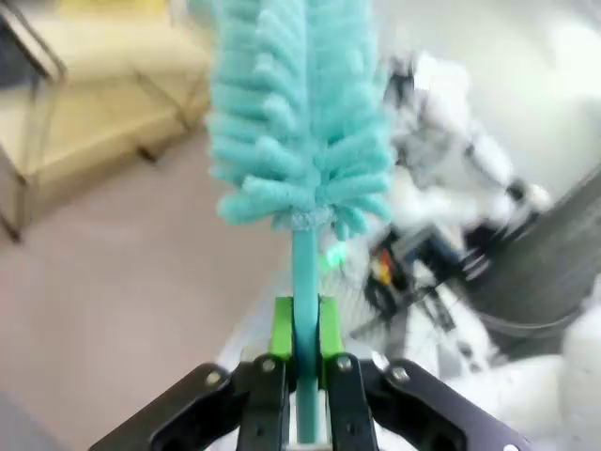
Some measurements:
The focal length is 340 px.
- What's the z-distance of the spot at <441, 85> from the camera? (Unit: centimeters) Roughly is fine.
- About 83 cm.
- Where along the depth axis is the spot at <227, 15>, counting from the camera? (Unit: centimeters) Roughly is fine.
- About 11 cm.
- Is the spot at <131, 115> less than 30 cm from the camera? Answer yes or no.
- No.
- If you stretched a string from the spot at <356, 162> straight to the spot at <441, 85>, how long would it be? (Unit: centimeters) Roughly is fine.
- About 89 cm.
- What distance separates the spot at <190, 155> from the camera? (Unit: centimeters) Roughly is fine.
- About 87 cm.
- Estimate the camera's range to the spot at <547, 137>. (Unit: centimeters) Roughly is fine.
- About 299 cm.
